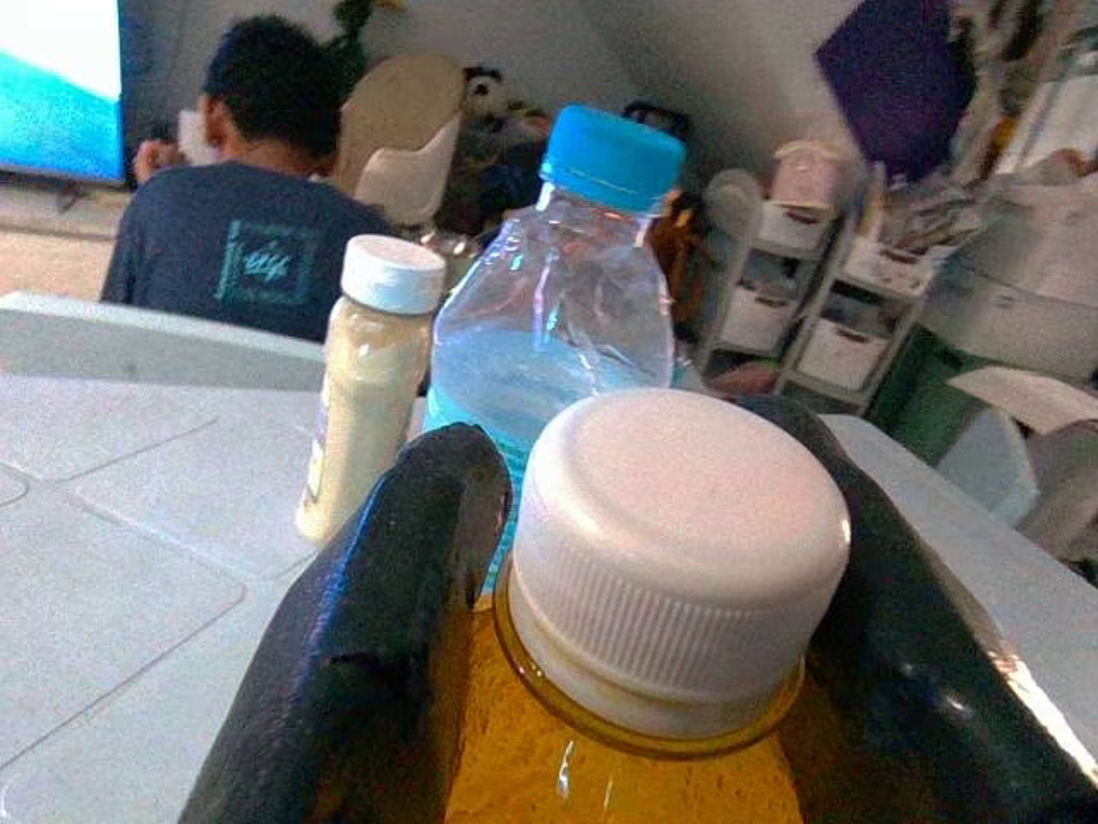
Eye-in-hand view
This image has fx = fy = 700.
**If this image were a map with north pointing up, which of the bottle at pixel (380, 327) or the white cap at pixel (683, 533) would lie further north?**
the bottle

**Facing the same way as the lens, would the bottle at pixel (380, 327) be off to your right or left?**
left

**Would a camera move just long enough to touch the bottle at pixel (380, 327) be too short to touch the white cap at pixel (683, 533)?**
no

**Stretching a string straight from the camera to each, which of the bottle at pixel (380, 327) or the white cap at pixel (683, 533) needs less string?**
the white cap

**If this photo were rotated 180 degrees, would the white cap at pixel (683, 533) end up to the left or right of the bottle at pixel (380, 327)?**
left

